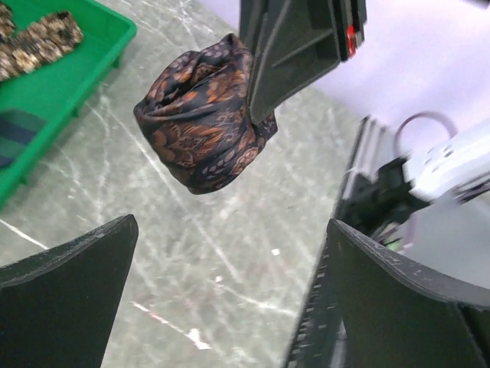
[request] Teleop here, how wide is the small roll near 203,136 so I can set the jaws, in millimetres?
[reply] Approximately 62mm.
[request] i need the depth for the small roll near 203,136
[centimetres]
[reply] Approximately 16.6cm.
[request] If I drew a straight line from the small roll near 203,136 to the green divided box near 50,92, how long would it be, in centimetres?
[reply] Approximately 42.9cm.
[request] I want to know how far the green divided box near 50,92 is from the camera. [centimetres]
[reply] Approximately 48.3cm.
